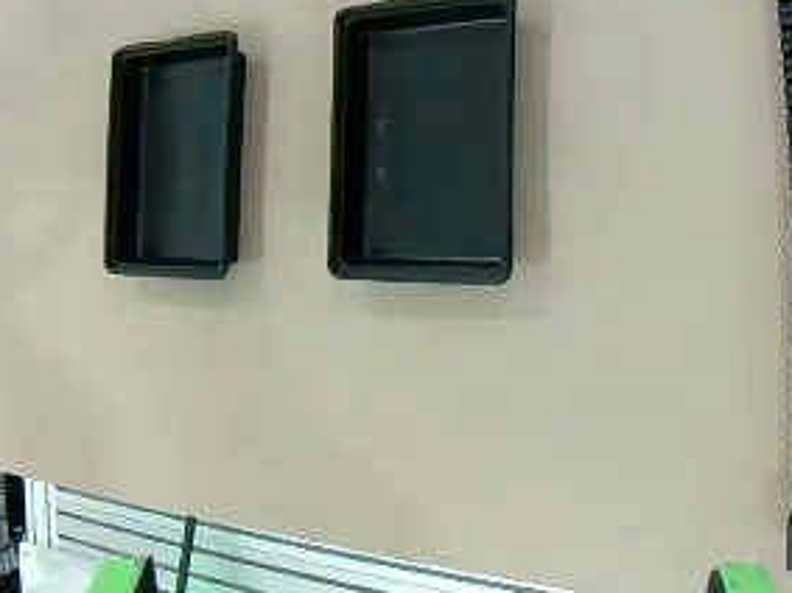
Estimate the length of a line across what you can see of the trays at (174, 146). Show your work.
True size ≈ 19.0 cm
Endpoints: (170, 274), (178, 39)
Size in pixels = √((178 − 170)² + (274 − 39)²) = 235 px
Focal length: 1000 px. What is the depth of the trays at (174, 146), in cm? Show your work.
Distance from the camera = focal length × true size ÷ size in pixels = 1000 × 19.0 ÷ 235 = 80.9 cm
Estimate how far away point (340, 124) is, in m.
0.687
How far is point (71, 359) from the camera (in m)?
0.884
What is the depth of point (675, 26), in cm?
58.7
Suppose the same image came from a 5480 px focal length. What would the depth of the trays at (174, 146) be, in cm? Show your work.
Distance from the camera = focal length × true size ÷ size in pixels = 5480 × 19.0 ÷ 235 = 443.1 cm
